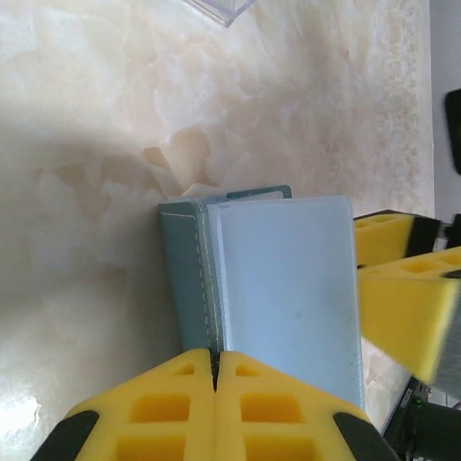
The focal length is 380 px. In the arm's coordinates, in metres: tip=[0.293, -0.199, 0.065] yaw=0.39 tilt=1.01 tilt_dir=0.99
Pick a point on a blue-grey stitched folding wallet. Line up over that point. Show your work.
Blue-grey stitched folding wallet: pixel (262, 263)
Going straight down, the gripper lands at: (92, 340)
Gap right in the picture ≈ 0.020 m
Gap up in the picture ≈ 0.027 m
Picture right, in the arm's axes = (cos(yaw), sin(yaw)) = (cos(0.39), sin(0.39)) = (0.925, 0.380)
Picture up, in the arm's axes = (-sin(yaw), cos(yaw)) = (-0.380, 0.925)
Move = gap right · picture right + gap up · picture up = 0.020 · (0.925, 0.380) + 0.027 · (-0.380, 0.925) = (0.008, 0.033) m
Target = tip + move = (0.293, -0.199) + (0.008, 0.033) = (0.301, -0.166) m
Length of the move = √(0.008² + 0.033²) = 0.034 m
Already lined up (within 0.02 m)? 0.034 ≥ 0.02, so no
